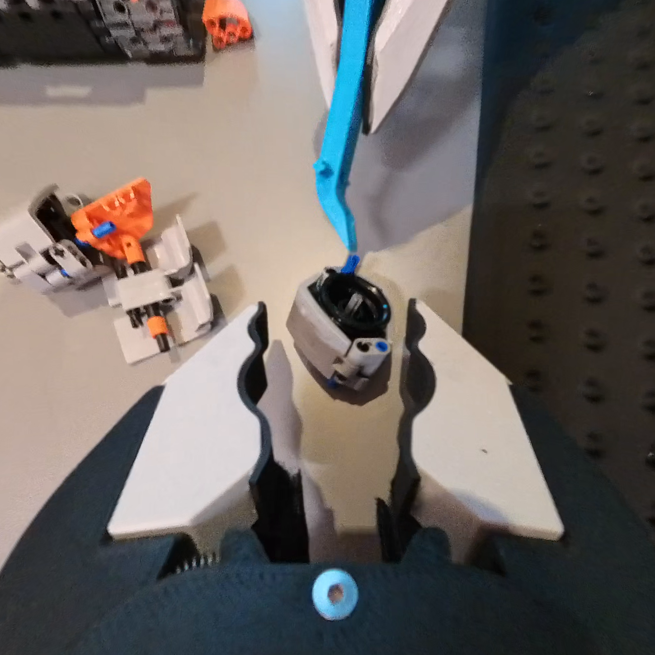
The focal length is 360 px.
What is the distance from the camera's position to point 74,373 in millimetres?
179

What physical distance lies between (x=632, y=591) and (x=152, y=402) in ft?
0.312

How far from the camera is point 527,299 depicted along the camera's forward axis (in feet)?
0.515

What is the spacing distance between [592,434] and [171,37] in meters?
0.279

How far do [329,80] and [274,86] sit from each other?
0.358ft

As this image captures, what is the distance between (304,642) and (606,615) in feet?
0.137

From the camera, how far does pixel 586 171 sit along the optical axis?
172 mm

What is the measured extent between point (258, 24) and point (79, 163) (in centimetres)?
13.6

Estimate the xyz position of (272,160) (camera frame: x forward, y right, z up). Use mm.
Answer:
(206, -30, 91)

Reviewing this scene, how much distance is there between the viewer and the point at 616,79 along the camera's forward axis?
0.184 m

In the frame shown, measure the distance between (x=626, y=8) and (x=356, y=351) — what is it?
0.240 metres

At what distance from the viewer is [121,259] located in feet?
0.612

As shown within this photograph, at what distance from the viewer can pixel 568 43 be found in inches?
7.54

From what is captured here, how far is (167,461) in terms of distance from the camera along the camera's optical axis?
0.236 ft

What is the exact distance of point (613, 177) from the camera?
17.0 centimetres

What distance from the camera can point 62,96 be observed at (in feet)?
0.734

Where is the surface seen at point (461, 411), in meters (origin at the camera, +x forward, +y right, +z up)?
(0.081, 0.031, -0.020)

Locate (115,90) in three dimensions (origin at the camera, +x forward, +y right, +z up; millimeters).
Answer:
(223, -123, 137)
